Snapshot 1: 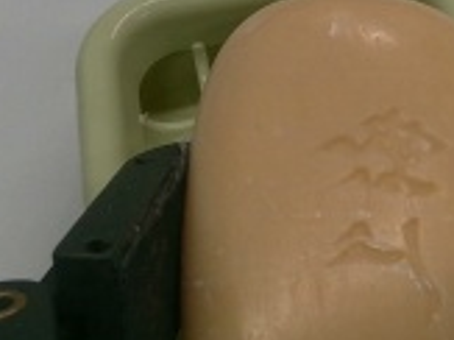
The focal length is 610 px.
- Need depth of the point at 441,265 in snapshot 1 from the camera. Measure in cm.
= 7.4
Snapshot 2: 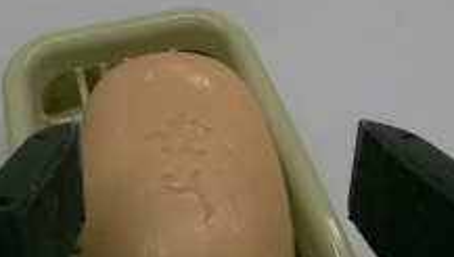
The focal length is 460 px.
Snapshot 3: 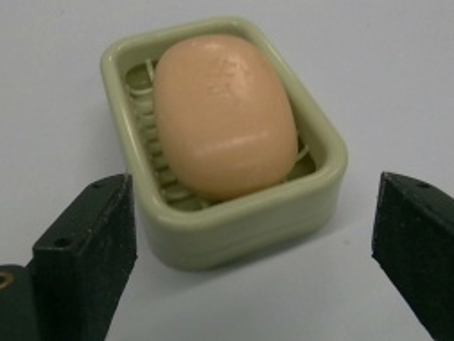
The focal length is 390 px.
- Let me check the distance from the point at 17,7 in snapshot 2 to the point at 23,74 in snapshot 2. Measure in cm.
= 7.0
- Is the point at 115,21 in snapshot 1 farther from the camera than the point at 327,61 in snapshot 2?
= no
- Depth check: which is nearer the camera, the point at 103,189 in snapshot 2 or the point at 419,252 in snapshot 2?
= point at 419,252 in snapshot 2
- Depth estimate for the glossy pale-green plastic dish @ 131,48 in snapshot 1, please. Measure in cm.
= 13.2
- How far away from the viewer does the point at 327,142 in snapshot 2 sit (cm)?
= 18.1
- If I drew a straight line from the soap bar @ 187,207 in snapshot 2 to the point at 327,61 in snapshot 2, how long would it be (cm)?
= 11.4
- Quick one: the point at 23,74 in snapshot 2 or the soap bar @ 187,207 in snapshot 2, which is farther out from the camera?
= point at 23,74 in snapshot 2
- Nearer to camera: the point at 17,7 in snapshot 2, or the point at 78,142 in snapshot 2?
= point at 78,142 in snapshot 2
